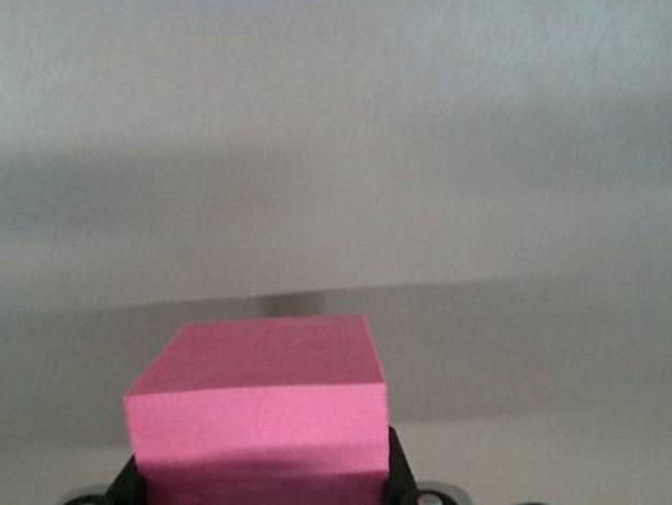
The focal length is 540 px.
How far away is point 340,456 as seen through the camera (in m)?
0.117

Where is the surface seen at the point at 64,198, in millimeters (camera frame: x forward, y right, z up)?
(198, -102, 20)

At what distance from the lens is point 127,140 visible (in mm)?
194

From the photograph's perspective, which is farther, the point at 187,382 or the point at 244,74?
the point at 244,74

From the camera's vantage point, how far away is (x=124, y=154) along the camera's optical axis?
19.5 cm

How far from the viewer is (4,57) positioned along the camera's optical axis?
18.4 centimetres

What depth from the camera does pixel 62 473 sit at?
0.227 m

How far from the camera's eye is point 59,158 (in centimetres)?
19.4

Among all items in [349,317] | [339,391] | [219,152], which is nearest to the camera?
[339,391]

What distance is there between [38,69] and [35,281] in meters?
0.080

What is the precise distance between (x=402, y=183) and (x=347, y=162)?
0.86 inches

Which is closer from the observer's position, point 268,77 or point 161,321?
point 268,77

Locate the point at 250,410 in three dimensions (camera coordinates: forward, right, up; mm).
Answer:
(115, -18, -34)

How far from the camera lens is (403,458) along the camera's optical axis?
0.137 m

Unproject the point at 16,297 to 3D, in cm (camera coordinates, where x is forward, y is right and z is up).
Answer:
(20.7, -12.7, -1.8)

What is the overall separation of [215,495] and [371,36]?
0.153 m

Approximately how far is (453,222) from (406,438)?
95 mm

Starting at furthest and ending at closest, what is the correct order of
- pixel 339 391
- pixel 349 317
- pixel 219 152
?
pixel 219 152 → pixel 349 317 → pixel 339 391

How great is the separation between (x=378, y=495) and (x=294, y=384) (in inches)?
1.24

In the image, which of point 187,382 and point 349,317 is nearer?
point 187,382

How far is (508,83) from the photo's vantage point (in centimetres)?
19.6

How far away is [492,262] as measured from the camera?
8.42 inches

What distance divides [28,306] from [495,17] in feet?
0.679
